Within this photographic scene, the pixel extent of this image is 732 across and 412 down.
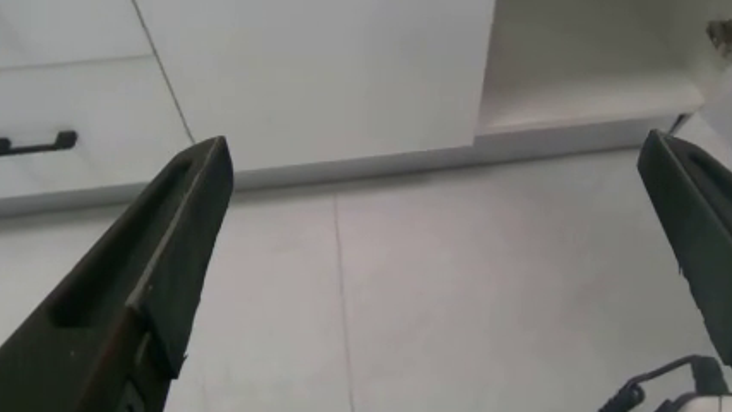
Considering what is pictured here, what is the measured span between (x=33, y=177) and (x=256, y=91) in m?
0.340

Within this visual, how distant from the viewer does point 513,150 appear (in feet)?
3.006

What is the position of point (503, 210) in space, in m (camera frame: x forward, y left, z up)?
(0.881, -0.215, -0.007)

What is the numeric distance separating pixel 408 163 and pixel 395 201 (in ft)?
0.221

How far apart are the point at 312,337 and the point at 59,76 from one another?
0.442 m

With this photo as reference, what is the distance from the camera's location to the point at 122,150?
754mm

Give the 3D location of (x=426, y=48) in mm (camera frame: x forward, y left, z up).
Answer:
(669, -72, 188)

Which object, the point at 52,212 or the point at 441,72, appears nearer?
the point at 441,72

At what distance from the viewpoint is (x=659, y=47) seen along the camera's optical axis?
0.898 metres

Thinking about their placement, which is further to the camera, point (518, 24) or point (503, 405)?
point (518, 24)

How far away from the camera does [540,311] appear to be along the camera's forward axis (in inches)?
30.68

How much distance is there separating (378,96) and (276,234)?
11.05 inches

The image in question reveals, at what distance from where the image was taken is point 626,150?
3.078ft

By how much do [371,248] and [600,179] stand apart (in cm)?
39.5

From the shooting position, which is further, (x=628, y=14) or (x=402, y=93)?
(x=628, y=14)

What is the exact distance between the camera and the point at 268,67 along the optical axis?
0.668 metres

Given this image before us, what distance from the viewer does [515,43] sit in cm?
91.3

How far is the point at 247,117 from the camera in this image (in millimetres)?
728

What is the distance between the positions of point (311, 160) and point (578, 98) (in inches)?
16.30

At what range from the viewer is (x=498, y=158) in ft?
3.058

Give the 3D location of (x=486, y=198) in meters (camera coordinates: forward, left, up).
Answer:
(0.896, -0.191, 0.012)
